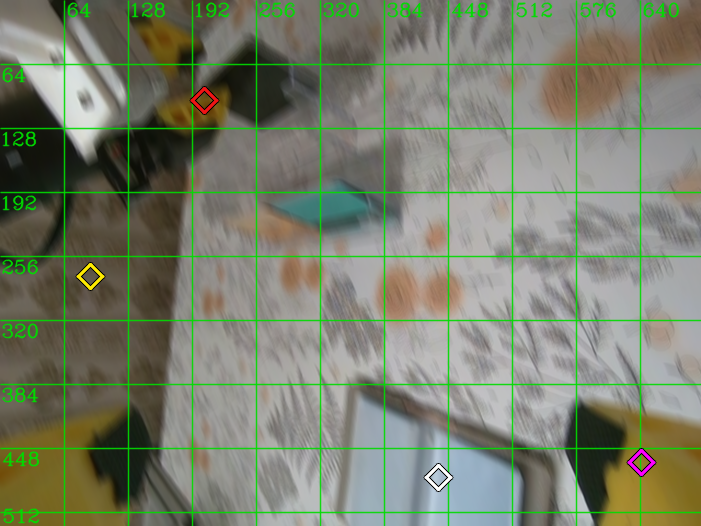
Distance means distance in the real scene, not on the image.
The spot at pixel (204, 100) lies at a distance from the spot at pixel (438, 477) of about 10.9 in.
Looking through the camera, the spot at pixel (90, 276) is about 26.5 in away.
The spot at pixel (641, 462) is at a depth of 2.8 in.
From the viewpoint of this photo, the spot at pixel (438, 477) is 10.0 in away.
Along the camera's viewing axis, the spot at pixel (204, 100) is 10.8 in out.
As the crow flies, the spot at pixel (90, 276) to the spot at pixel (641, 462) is 30.0 in.
